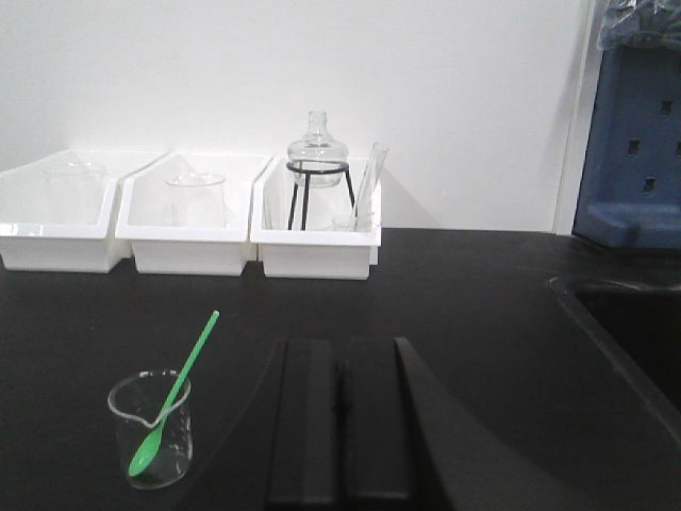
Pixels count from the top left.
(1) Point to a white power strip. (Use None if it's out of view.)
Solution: None
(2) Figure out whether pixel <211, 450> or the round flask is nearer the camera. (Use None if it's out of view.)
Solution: pixel <211, 450>
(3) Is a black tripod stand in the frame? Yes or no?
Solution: yes
